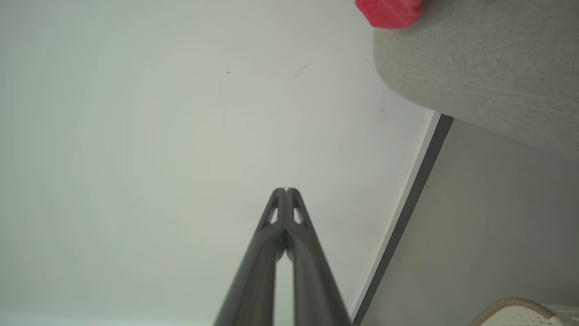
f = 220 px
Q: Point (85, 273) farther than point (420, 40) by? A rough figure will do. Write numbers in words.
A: Fifty-one centimetres.
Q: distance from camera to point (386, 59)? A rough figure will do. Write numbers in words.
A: Thirty-three centimetres.
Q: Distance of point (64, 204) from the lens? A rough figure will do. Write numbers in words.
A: Sixty-one centimetres.
